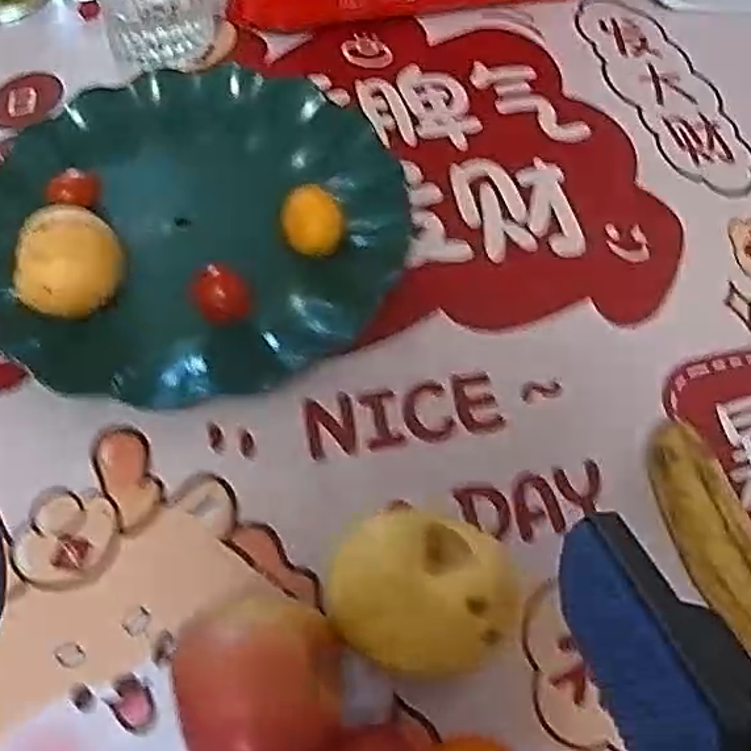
1. which is wider irl, the yellow round fruit at (x=69, y=270) or the dark green plate at (x=147, y=386)?
A. the yellow round fruit
B. the dark green plate
B
2. Which side of the image would the banana move toward on its way to the yellow round fruit at (x=69, y=270), the left or the right?
A. left
B. right
A
3. Does sliding the small orange at (x=312, y=221) across to the yellow apple at (x=424, y=596) bring it closer to the camera or take it farther from the camera?
A. farther
B. closer
B
4. Look at the red apple at (x=259, y=681): is the yellow round fruit at (x=69, y=270) to its left or its right in the photo?
A. left
B. right
A
5. Destination is the red apple at (x=259, y=681). Moving the small orange at (x=312, y=221) there: closer to the camera or farther from the camera?
A. farther
B. closer
B
